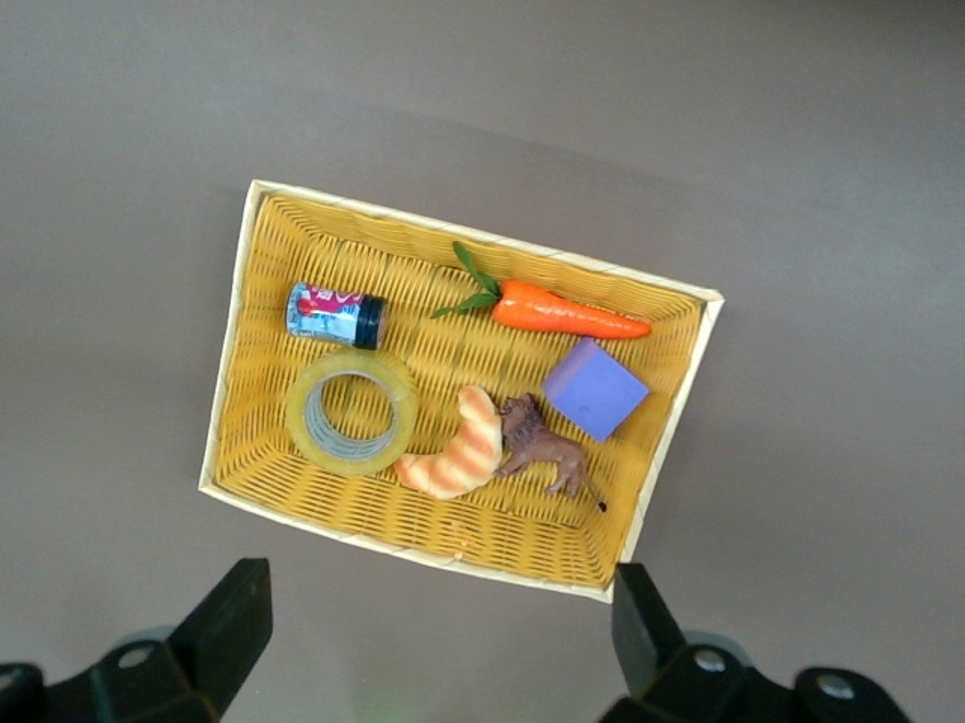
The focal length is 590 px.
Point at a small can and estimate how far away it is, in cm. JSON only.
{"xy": [320, 312], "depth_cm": 49.2}
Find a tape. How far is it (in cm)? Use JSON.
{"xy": [326, 448], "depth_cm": 51.3}
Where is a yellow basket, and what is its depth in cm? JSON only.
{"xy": [510, 533], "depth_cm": 55.1}
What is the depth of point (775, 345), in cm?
53.9
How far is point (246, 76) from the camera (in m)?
0.501
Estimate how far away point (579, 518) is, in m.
0.569
